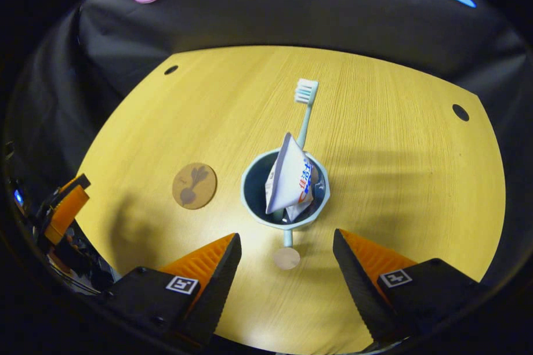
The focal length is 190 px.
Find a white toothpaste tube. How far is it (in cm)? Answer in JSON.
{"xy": [290, 176], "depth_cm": 10.0}
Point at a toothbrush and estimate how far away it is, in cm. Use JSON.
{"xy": [305, 92], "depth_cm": 13.6}
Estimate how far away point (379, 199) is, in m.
0.225
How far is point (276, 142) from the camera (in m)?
0.292
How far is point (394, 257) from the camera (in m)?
0.086
